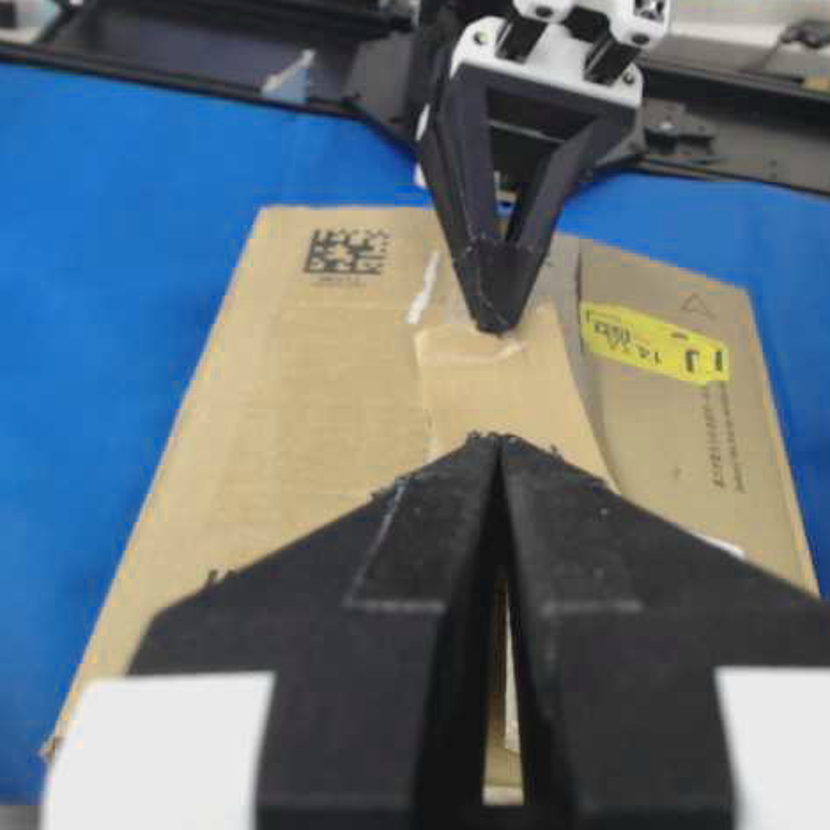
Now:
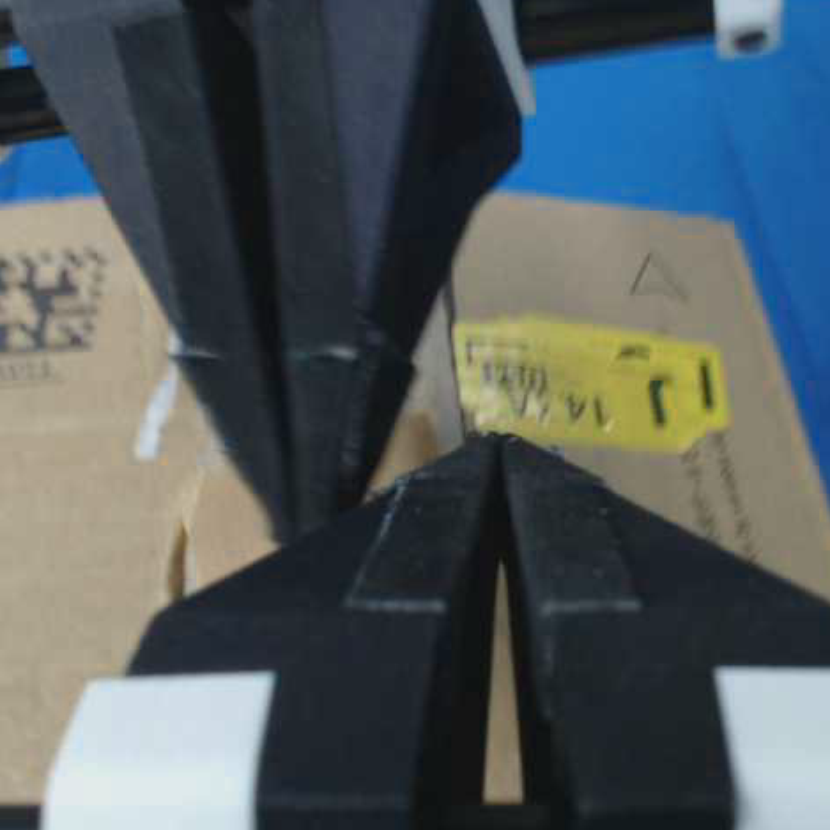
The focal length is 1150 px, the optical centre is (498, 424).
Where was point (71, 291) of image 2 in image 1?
[370, 248]
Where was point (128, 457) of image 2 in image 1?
[403, 321]
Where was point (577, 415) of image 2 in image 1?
[645, 355]
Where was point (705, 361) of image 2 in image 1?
[719, 350]
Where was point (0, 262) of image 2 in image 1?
[330, 232]
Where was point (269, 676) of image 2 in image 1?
on the gripper
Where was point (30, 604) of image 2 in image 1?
[351, 374]
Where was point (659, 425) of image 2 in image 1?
[689, 371]
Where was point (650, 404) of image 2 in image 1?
[686, 360]
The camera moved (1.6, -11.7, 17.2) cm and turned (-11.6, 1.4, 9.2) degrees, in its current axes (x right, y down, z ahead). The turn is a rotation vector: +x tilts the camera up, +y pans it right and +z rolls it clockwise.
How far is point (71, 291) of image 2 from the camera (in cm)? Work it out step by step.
In image 1: (370, 248)
Lens distortion: small
Without the rotation = (370, 248) rotated by (11.6, -1.4, -9.2) degrees = (287, 26)
Parallax in y = 26 − 291 = -265 px
Pixels from centre = 26 − 424 = -398 px
Depth = (focal length × move down − pixels from centre × move ahead) ÷ parallax = (1150 × (-11.7) − (-398) × 17.2) ÷ (-265) = (-13455 − (-6845.6)) ÷ (-265) = -6609.4 ÷ (-265) = 24.9 cm
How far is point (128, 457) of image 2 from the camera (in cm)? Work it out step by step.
In image 1: (403, 321)
Lens distortion: small
Without the rotation = (403, 321) rotated by (11.6, -1.4, -9.2) degrees = (335, 99)
Parallax in y = 99 − 457 = -358 px
Pixels from centre = 99 − 424 = -325 px
Depth = (focal length × move down − pixels from centre × move ahead) ÷ parallax = (1150 × (-11.7) − (-325) × 17.2) ÷ (-358) = (-13455 − (-5590)) ÷ (-358) = -7865 ÷ (-358) = 22.0 cm
